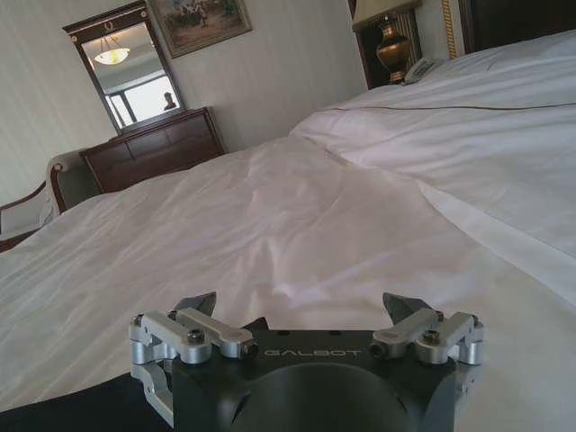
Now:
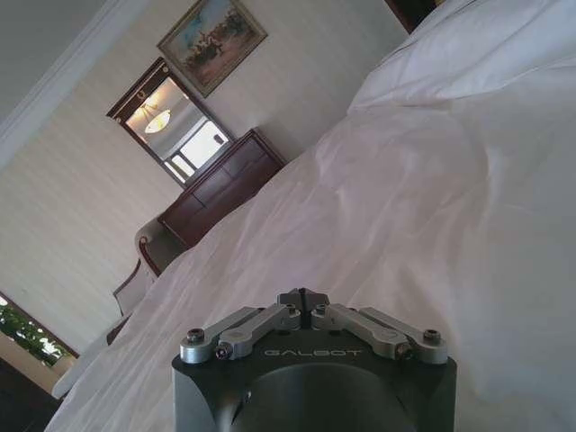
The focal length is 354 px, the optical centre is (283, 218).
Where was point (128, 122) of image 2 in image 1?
[83, 45]
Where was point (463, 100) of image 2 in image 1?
[352, 165]
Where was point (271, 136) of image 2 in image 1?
[221, 121]
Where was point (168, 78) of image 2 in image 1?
[143, 23]
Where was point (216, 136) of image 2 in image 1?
[167, 94]
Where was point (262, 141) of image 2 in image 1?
[211, 122]
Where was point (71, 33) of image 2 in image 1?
out of view
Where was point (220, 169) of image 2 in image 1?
[161, 131]
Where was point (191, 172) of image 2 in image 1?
[129, 119]
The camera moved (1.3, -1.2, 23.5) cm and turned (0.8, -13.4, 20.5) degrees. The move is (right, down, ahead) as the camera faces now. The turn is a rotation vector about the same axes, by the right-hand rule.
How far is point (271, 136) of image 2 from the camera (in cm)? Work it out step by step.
Same point in image 1: (221, 121)
Lens distortion: small
Without the rotation = (221, 121) rotated by (-0.8, 13.4, -20.5) degrees = (274, 141)
Disparity in y = 141 - 136 = 5 px, too small to triangulate
Depth by eye ≈ 331.4 cm
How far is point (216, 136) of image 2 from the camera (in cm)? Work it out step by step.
Same point in image 1: (167, 94)
Lens distortion: small
Without the rotation = (167, 94) rotated by (-0.8, 13.4, -20.5) degrees = (220, 138)
Disparity in x = 220 - 216 = 4 px, too small to triangulate
Depth by eye ≈ 330.1 cm
